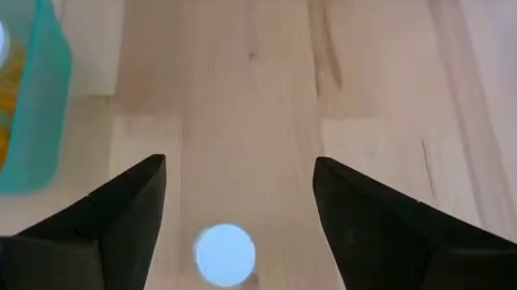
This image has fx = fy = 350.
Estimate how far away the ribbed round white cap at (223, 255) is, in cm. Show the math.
Physical size ≈ 2.6 cm
Edges: (195, 255), (255, 255)
Size in the image = 255 - 195 = 60 px
Distance = focal length * physical size / size in the image = 350 * 2.6 / 60 = 15.2 cm
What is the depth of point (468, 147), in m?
0.230
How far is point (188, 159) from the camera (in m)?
0.229
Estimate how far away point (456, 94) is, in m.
0.244
